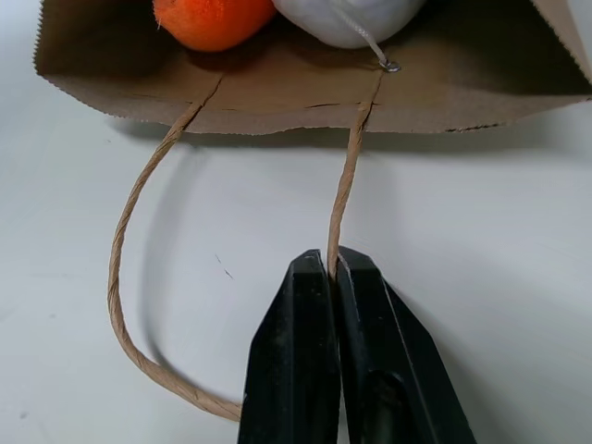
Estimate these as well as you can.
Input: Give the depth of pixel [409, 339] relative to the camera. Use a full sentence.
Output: The distance between the lens and pixel [409, 339] is 6.4 cm.
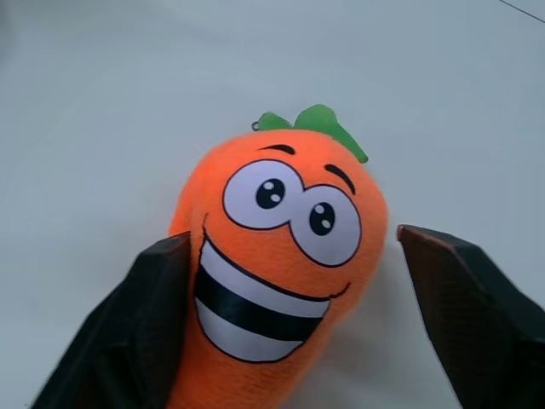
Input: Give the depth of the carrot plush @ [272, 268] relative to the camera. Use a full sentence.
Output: The distance between the lens and the carrot plush @ [272, 268] is 8.1 cm.
